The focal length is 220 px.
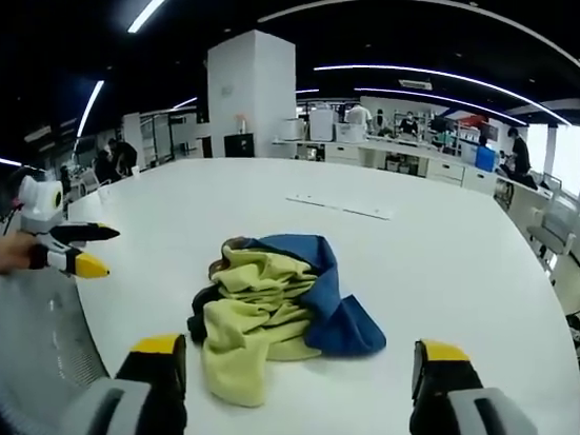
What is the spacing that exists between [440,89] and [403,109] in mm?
1275

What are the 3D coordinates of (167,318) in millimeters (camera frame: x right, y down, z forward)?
(-165, 131, 242)

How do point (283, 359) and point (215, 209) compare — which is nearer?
point (283, 359)

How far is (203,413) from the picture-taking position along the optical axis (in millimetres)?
130

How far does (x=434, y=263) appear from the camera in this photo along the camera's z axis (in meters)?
0.322

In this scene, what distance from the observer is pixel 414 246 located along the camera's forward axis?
0.376 meters

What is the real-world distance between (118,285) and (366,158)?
2712mm

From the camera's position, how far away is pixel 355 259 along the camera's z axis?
352 mm

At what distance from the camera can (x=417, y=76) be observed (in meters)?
4.118

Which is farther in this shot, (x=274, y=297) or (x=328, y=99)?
(x=328, y=99)

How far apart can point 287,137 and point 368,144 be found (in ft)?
3.420

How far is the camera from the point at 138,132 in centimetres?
457.8

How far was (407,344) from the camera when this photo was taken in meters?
0.190

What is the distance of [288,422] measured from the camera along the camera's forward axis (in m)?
0.127

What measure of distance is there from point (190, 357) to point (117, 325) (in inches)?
5.51

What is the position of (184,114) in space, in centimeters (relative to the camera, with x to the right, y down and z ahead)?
(-281.9, -282.2, 504.0)

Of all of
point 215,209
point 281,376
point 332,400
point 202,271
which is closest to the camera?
point 332,400

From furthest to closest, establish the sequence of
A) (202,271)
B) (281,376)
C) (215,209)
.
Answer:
(215,209)
(202,271)
(281,376)

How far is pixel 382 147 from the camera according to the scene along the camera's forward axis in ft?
7.169

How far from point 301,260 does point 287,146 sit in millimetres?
3168

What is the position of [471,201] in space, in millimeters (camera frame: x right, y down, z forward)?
(642, -72, 598)

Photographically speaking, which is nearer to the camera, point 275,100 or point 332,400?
point 332,400

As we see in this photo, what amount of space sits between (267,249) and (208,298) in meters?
0.097
